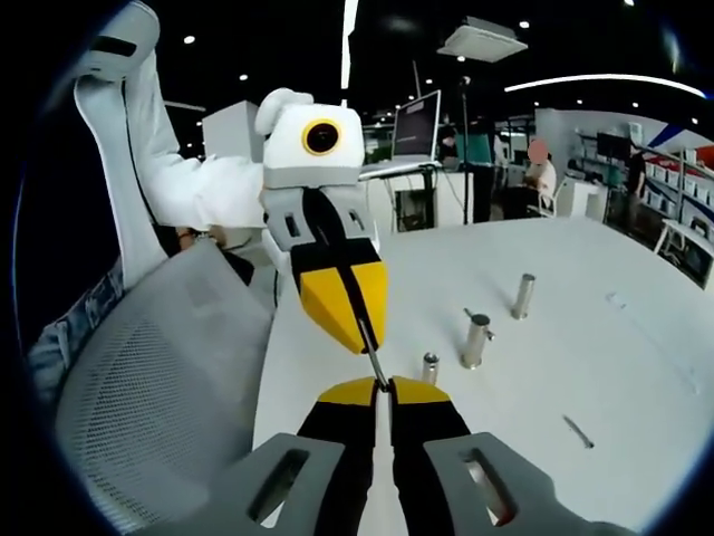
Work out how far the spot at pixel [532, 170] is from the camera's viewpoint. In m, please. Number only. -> 2.169
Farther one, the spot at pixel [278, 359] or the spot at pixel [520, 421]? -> spot at pixel [278, 359]
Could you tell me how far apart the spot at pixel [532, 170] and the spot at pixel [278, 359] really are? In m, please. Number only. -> 3.105
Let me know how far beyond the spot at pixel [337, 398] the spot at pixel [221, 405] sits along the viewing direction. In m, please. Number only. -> 0.111
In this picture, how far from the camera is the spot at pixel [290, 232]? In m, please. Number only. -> 0.144
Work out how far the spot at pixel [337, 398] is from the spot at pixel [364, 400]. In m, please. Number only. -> 0.011
